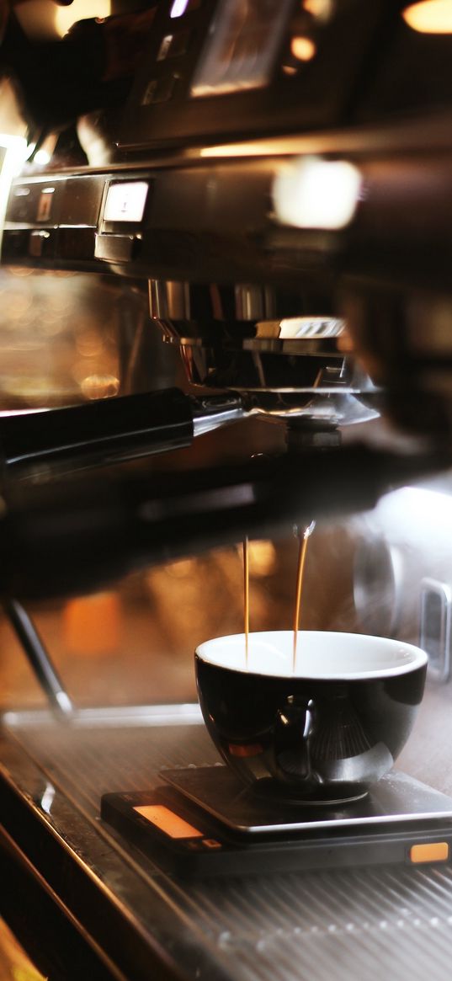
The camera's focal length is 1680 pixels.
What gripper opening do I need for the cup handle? 1.4 centimeters
